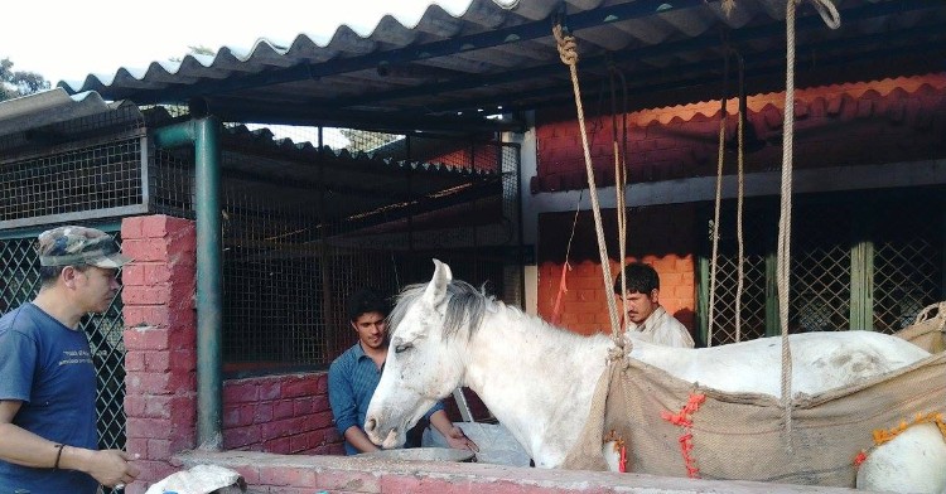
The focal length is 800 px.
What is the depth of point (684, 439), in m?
3.074
